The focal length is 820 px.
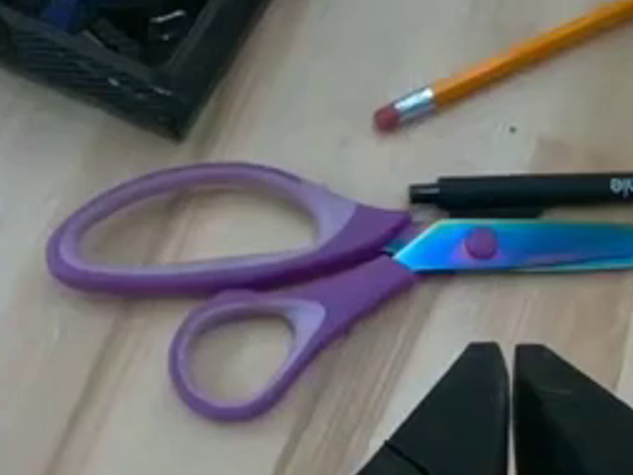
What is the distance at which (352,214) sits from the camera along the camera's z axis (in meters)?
0.242

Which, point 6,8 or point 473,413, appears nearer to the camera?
point 473,413

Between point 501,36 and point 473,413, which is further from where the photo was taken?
point 501,36

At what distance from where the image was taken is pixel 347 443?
226 mm

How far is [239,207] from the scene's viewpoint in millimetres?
251

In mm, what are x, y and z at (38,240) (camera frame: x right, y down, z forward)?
(-79, 1, 248)

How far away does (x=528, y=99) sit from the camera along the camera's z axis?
26.7cm

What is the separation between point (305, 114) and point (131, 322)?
0.274 ft

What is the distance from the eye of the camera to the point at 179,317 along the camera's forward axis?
0.784 feet

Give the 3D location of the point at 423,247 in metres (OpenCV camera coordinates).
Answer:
(0.032, 0.003, 0.240)

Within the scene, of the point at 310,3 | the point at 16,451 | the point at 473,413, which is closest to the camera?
the point at 473,413

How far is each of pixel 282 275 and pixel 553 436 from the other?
16.1 cm

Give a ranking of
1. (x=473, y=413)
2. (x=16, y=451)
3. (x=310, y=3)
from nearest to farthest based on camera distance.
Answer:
(x=473, y=413) < (x=16, y=451) < (x=310, y=3)

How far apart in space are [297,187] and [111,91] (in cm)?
6.0

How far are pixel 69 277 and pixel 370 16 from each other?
0.130 meters

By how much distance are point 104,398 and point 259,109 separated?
3.90 inches

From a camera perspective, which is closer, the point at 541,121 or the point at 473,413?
the point at 473,413

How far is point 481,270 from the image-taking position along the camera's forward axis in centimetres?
24.1

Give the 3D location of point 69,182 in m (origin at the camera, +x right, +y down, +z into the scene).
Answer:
(-0.072, -0.017, 0.254)

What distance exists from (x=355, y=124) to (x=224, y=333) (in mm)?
79

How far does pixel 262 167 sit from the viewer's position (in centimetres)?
24.9

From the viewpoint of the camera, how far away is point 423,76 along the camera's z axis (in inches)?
10.65

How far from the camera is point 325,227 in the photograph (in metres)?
0.241
